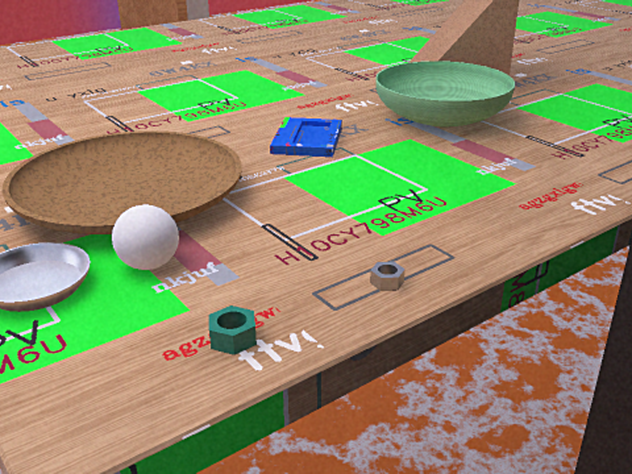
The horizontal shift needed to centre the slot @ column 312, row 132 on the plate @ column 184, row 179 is 19.0 centimetres.
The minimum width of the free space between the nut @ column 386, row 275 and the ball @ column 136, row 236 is 12.8 centimetres.
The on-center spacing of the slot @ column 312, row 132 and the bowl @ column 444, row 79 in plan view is 15.0 centimetres.
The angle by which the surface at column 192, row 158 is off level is 26°.
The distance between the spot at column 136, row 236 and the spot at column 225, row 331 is 10.0 centimetres.
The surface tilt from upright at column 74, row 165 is 64°.
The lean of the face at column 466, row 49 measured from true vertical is 0°.
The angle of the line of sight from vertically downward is 61°.
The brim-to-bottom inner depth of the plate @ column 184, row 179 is 2.0 centimetres.
